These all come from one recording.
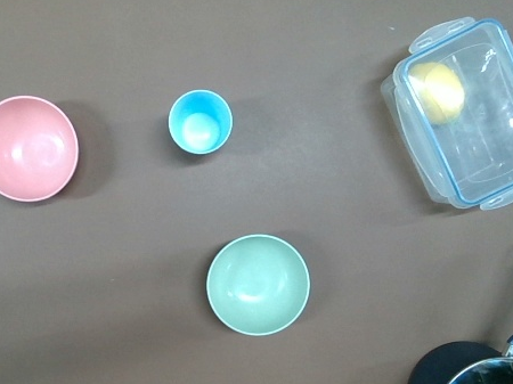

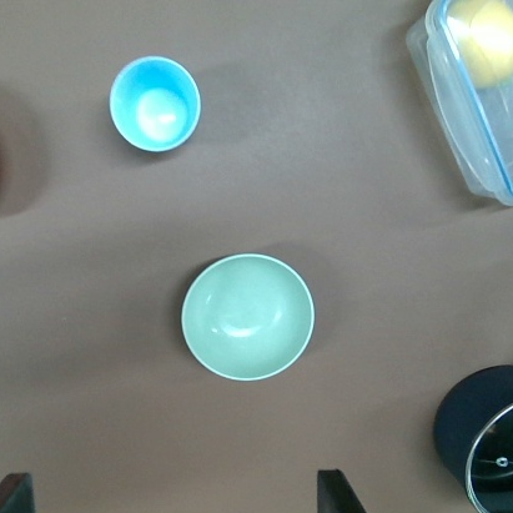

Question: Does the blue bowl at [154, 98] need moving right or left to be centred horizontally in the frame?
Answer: Right

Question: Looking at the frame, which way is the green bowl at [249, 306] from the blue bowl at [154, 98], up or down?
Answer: Down

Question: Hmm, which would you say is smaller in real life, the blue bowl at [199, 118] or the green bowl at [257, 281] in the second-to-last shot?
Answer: The blue bowl

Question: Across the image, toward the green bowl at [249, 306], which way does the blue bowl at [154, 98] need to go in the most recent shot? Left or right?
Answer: Right

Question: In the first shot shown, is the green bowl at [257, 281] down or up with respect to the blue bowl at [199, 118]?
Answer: Down

